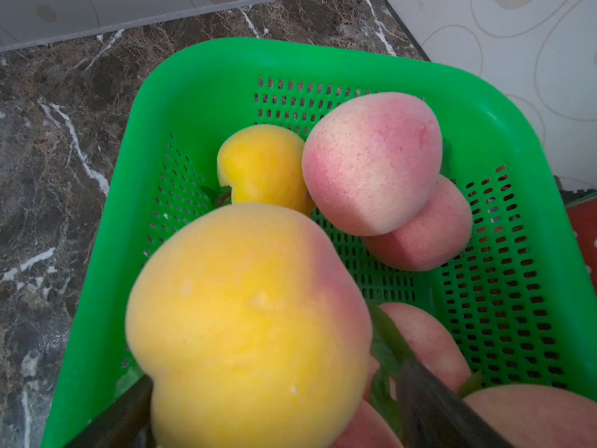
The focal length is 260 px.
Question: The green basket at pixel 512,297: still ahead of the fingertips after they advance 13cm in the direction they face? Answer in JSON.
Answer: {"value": false}

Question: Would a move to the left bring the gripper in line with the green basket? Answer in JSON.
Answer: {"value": false}

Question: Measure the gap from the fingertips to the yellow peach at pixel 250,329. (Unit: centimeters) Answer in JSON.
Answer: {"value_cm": 4.2}

